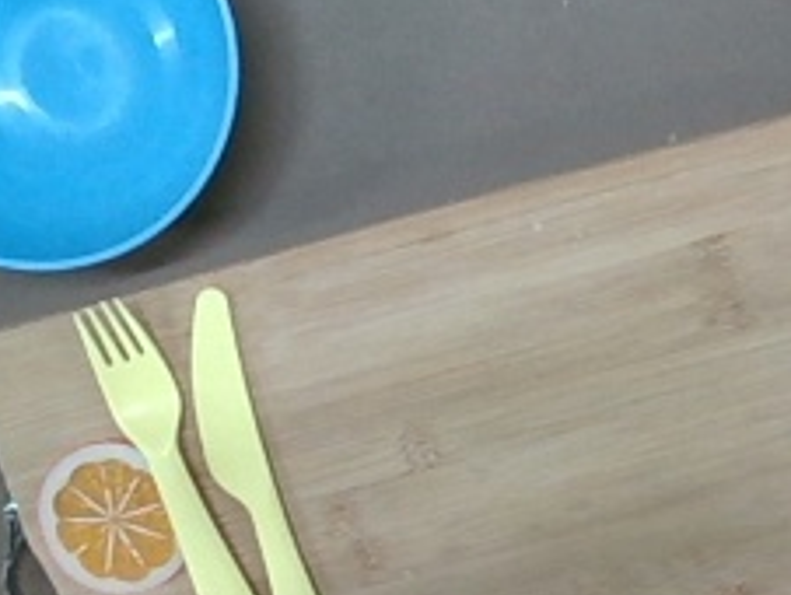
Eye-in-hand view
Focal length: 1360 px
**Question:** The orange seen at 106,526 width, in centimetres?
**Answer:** 4.7 cm

